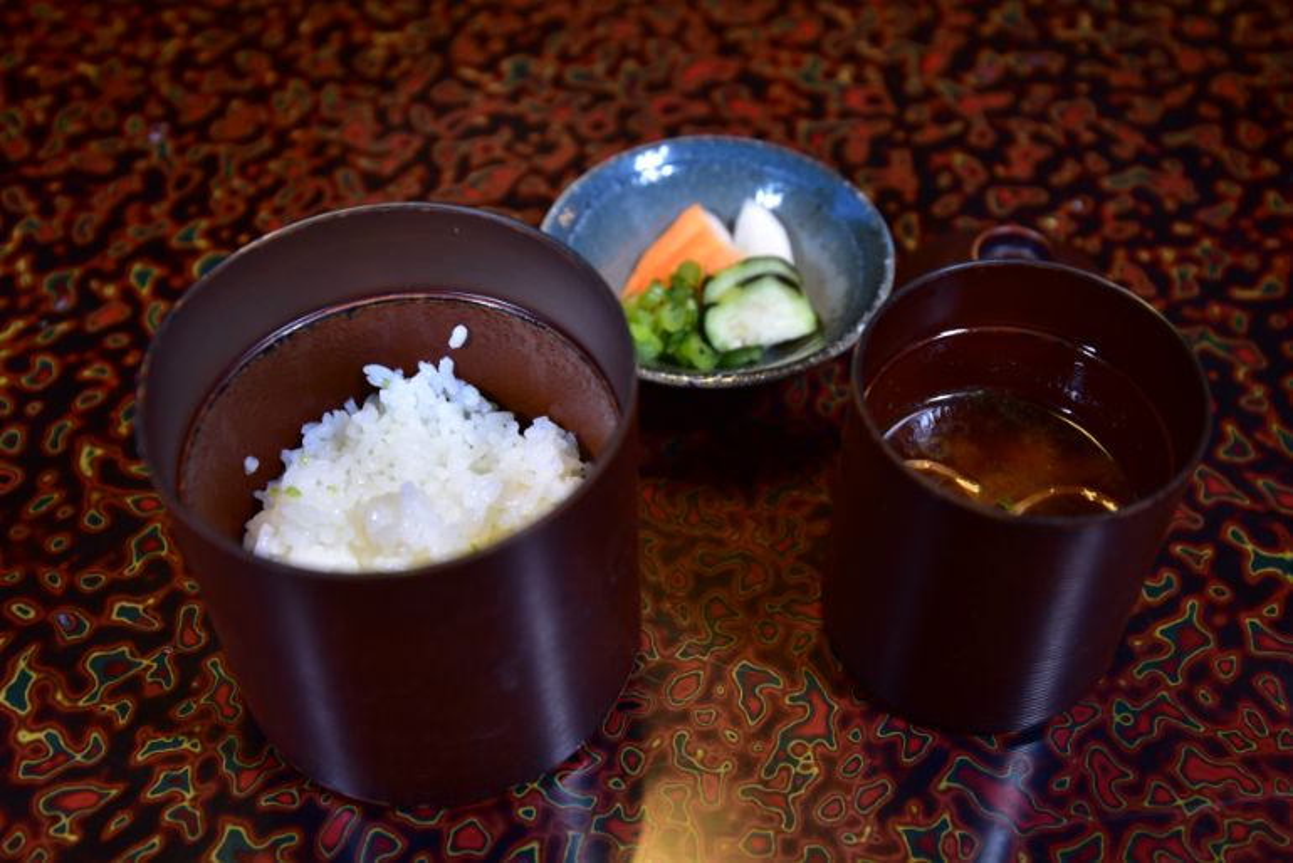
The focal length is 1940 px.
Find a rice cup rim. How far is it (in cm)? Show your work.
Position in the image: (422, 570)
Edge pixels: (135, 439), (633, 378)
Size in pixels = √((633 − 135)² + (439 − 378)²) = 502 px
Real size ≈ 9.9 cm
Distance = focal length × real size / size in pixels = 1940 × 9.9 / 502 = 38.3 cm
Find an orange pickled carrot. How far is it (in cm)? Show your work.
Position in the image: (680, 249)
Edge pixels: (625, 282), (721, 234)
Size in pixels = √((721 − 625)² + (282 − 234)²) = 107 px
Real size ≈ 3.0 cm
Distance = focal length × real size / size in pixels = 1940 × 3.0 / 107 = 54.4 cm
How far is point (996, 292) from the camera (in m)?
0.44
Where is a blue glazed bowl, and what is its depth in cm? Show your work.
Position in the image: (721, 187)
Edge pixels: (573, 183), (892, 281)
Size in pixels = √((892 − 573)² + (281 − 183)²) = 334 px
Real size ≈ 9.4 cm
Distance = focal length × real size / size in pixels = 1940 × 9.4 / 334 = 54.6 cm
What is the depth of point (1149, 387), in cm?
43.3
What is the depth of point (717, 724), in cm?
45.2
